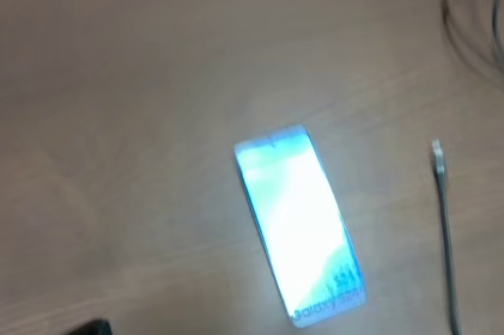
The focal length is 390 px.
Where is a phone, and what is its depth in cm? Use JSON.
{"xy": [298, 219], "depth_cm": 36.4}
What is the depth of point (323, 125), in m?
0.396
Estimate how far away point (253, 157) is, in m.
0.374
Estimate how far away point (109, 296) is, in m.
0.336
